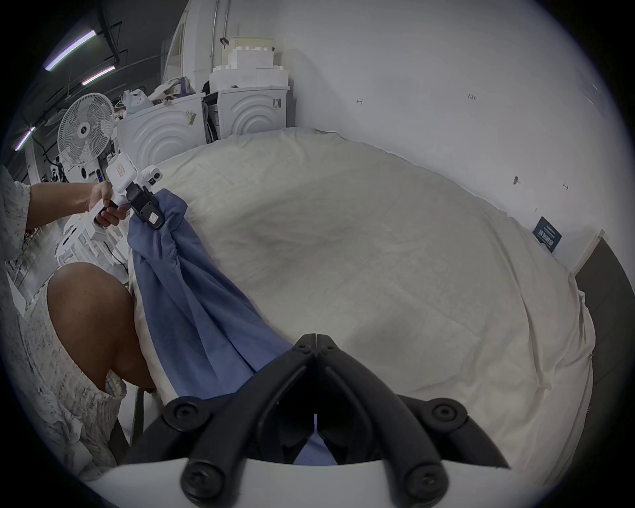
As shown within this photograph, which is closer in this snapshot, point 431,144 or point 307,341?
point 307,341

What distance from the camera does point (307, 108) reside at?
1.192 m

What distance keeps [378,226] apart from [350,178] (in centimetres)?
23.2

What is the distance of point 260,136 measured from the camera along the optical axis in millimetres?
885

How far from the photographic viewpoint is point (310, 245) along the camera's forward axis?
0.312 meters

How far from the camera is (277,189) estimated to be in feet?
1.451

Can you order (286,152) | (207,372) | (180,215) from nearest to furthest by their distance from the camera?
(207,372) → (180,215) → (286,152)

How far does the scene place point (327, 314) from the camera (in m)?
0.230

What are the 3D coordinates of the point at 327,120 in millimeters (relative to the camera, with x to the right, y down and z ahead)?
(74, -959, 1129)

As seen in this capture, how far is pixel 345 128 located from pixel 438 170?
664 mm

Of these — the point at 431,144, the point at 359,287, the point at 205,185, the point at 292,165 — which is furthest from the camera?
the point at 431,144

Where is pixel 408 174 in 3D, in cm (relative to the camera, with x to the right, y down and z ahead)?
(34.5, -29.9, 61.5)

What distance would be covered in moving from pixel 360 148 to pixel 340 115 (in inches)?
18.46

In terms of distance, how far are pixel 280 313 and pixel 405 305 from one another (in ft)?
0.567

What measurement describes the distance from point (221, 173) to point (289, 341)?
0.552 meters

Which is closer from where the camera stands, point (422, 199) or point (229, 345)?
point (229, 345)

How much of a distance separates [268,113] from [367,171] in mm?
1063

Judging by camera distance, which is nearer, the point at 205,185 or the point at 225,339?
the point at 225,339

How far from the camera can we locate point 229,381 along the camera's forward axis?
155 mm

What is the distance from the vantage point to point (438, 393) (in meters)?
0.154

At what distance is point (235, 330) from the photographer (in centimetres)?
20.1

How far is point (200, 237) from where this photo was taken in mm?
313

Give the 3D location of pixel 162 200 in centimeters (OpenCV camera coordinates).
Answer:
(-32.2, -11.1, 29.2)
